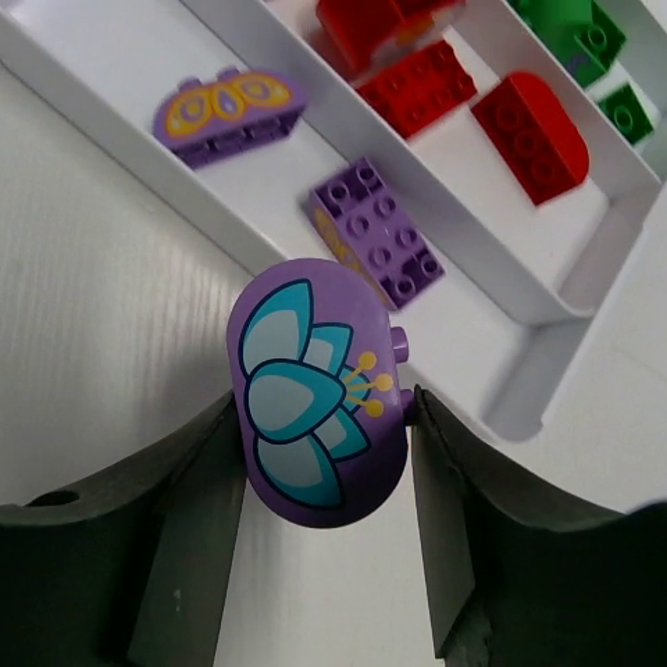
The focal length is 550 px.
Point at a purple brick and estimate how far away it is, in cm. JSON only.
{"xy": [356, 211], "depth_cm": 23.0}
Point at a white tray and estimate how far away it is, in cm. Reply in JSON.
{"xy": [498, 332], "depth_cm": 27.5}
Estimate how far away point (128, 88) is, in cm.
21.9
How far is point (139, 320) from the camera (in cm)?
21.4
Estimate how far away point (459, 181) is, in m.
0.27
